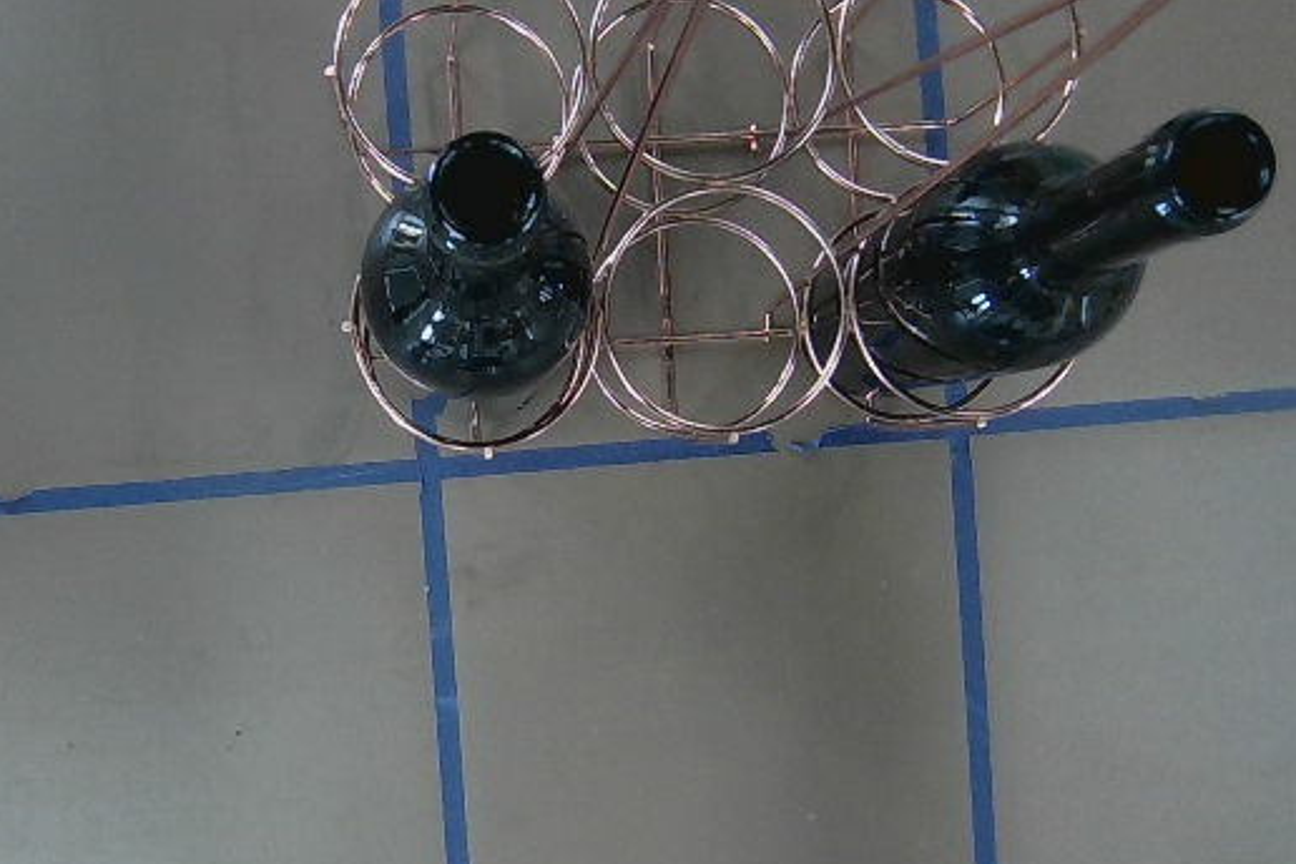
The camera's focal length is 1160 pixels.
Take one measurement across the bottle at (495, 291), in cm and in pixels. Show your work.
Real size ≈ 6.8 cm
Endpoints: (399, 195), (560, 357)
Size in the image = √((560 − 399)² + (357 − 195)²) = 228 px
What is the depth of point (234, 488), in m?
0.509
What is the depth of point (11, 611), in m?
0.506
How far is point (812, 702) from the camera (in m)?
0.521
